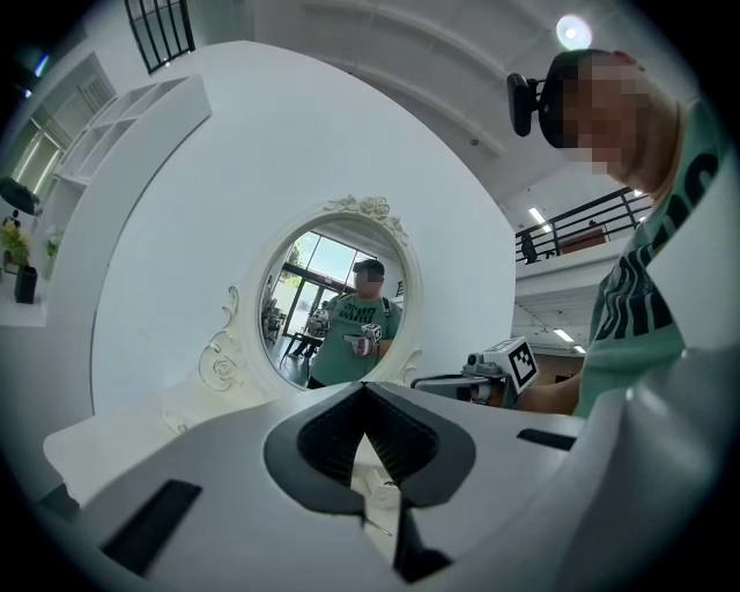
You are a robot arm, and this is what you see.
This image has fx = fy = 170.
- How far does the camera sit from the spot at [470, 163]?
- Approximately 137.8 in
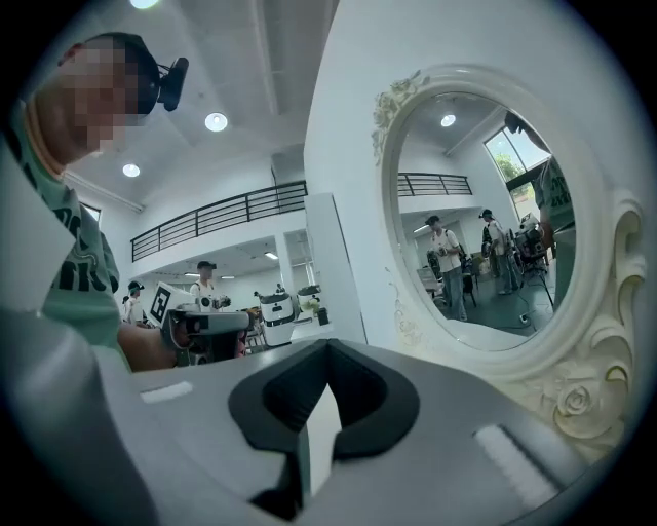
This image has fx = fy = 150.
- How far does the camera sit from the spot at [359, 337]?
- Approximately 46.7 in
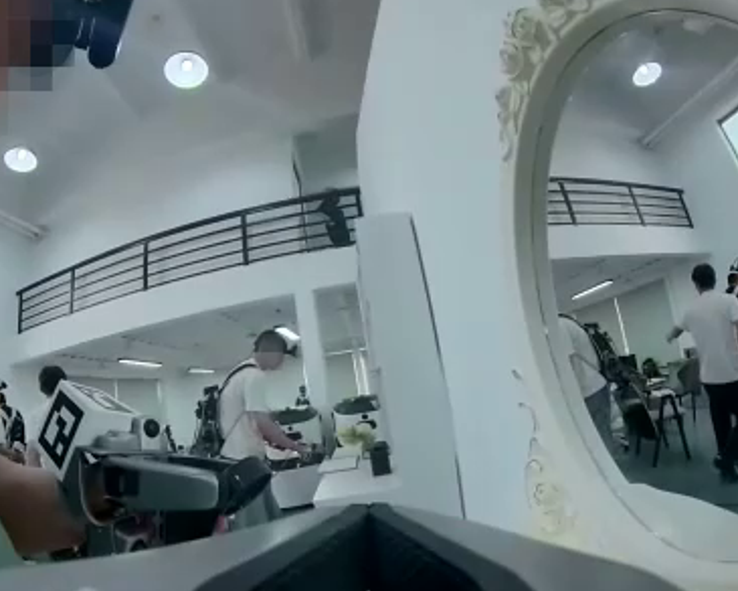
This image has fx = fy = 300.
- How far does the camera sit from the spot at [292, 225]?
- Approximately 146.2 in
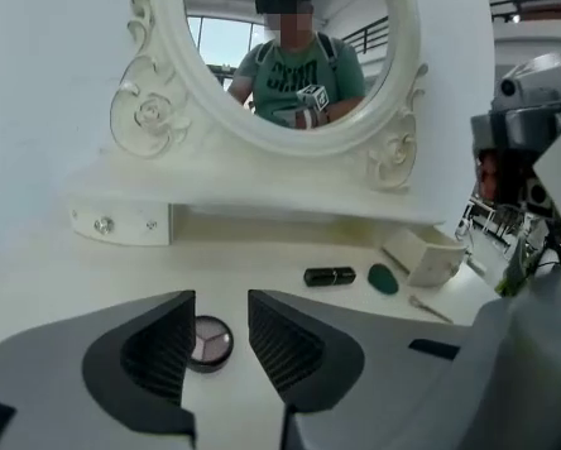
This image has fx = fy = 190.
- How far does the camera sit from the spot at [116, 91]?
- Approximately 7.4 in
